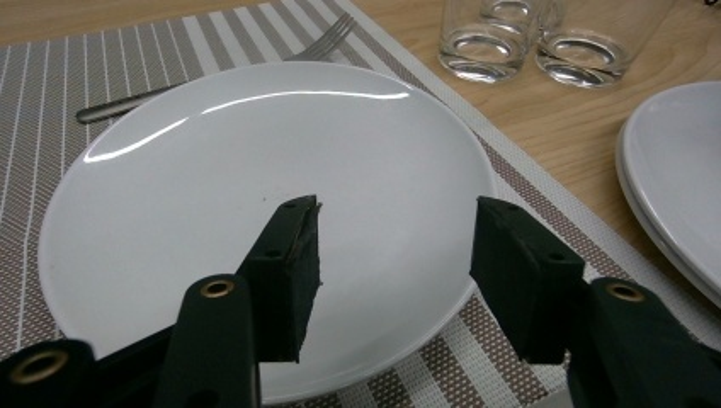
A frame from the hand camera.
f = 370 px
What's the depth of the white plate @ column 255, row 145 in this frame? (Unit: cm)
20.6 centimeters.

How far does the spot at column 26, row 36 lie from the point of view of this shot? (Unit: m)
0.296 meters.

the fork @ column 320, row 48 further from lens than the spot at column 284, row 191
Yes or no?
Yes.

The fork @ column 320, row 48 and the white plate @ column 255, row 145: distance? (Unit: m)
0.124 meters.

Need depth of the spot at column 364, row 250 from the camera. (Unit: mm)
164 millimeters.

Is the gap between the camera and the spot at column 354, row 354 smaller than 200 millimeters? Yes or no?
Yes.

